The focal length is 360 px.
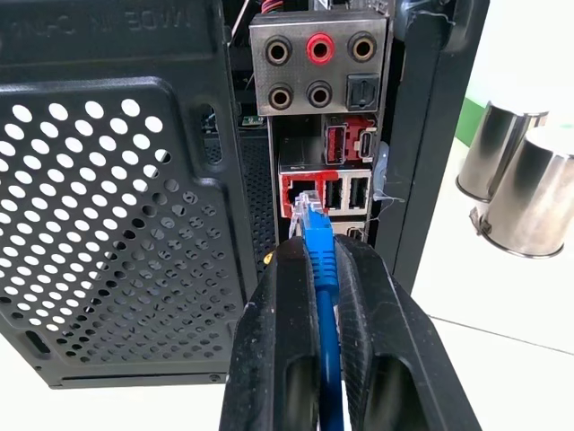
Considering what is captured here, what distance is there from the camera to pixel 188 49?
3.96 inches

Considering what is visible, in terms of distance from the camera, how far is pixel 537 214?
0.885 feet

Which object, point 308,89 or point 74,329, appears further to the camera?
point 74,329

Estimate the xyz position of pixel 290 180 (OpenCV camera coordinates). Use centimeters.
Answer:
(0.3, -1.3, 13.0)

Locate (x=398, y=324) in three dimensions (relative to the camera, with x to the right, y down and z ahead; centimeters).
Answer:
(2.0, 1.9, 6.2)

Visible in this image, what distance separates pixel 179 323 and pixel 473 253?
0.790 feet

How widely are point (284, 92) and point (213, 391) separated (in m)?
0.173

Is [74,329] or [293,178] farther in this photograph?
[74,329]

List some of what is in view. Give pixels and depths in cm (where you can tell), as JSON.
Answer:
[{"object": "thin light-blue ethernet cable", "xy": [321, 295]}, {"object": "small dark port", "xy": [298, 188], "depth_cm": 13.4}]

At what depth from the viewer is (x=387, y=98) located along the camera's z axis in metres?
0.115

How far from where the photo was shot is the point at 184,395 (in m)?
0.201

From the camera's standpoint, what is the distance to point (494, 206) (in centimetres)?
29.7

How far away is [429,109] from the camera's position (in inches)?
4.43

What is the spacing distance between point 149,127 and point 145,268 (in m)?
0.063

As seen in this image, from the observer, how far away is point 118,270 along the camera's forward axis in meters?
0.151

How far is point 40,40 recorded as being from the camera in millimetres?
95

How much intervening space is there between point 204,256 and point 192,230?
0.014 m

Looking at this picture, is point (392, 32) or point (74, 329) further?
point (74, 329)
